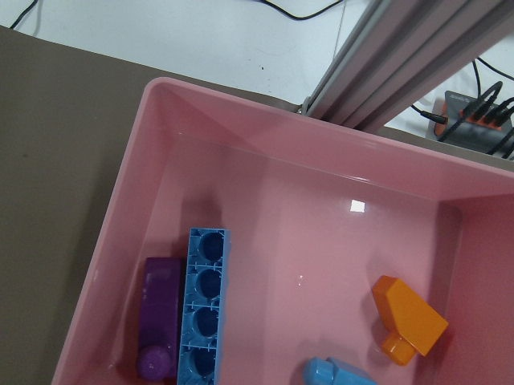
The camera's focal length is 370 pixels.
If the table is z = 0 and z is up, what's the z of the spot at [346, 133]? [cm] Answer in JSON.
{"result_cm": 10.1}

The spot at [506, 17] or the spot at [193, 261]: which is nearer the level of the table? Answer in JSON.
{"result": "spot at [193, 261]"}

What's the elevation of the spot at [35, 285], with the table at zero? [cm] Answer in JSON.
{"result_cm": 0.0}

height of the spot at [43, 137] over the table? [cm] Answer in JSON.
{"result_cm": 0.0}

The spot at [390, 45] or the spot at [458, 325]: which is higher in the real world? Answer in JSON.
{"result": "spot at [390, 45]"}

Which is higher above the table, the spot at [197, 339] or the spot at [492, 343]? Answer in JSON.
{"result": "spot at [492, 343]"}

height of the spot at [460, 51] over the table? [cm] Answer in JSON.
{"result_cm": 18.6}

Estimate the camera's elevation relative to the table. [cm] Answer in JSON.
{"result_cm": 36.1}

